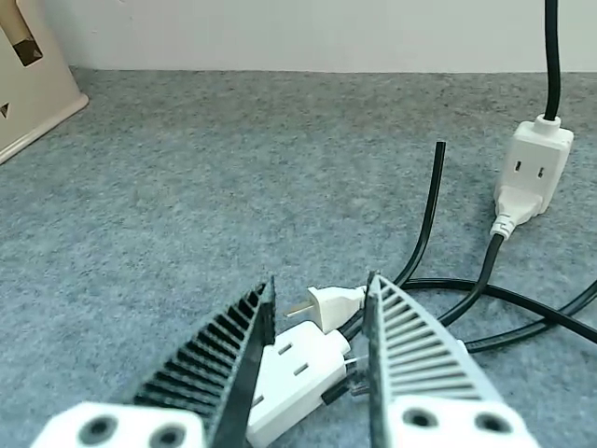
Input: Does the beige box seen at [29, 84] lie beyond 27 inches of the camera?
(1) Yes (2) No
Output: 2
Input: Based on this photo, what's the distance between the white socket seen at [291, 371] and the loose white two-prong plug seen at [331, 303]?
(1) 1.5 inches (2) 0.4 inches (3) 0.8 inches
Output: 1
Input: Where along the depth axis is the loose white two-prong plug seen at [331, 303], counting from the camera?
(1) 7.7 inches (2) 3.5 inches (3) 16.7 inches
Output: 1
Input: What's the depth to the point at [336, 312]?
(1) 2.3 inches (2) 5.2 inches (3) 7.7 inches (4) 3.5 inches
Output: 3
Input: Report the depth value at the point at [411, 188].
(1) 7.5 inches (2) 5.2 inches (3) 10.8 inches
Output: 3
